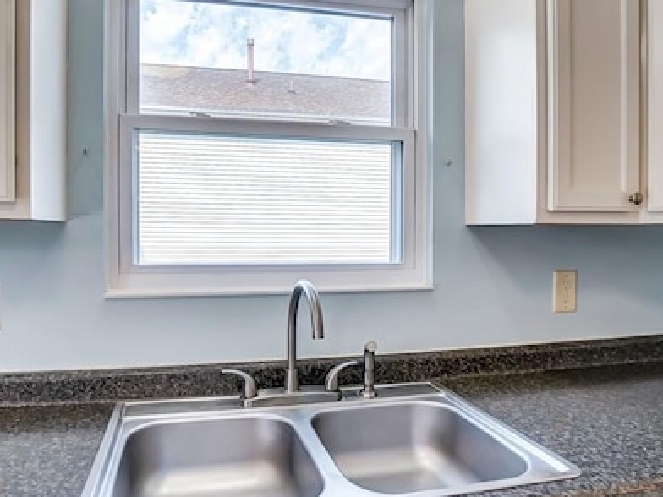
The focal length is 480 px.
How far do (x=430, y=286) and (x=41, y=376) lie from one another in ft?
3.46

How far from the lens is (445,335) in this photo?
4.81ft

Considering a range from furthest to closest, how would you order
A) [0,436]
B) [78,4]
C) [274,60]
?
[274,60] → [78,4] → [0,436]

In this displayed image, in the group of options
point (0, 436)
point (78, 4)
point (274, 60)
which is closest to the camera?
point (0, 436)

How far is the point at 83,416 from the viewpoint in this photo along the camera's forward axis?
1088 millimetres

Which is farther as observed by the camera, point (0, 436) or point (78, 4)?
point (78, 4)

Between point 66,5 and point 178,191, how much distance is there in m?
0.54

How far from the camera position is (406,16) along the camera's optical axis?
1.46 meters

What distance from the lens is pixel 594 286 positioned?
5.29 feet

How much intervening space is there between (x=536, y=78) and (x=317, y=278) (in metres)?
0.76

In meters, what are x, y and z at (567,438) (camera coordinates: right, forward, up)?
(0.47, 1.04, -0.38)

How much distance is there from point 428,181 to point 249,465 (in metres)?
0.90

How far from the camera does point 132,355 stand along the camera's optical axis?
122 centimetres

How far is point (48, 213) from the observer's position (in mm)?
993

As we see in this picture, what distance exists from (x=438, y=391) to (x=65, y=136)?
1158mm

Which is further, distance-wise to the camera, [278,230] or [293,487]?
[278,230]

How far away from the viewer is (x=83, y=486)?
0.80 m

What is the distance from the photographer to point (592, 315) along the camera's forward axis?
1614mm

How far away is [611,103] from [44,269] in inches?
58.1

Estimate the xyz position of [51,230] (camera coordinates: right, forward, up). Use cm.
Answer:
(-70, 115, 4)

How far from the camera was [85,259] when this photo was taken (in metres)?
1.18

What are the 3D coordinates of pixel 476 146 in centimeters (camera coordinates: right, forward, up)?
(41, 141, 30)

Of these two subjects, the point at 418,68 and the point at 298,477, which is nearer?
the point at 298,477
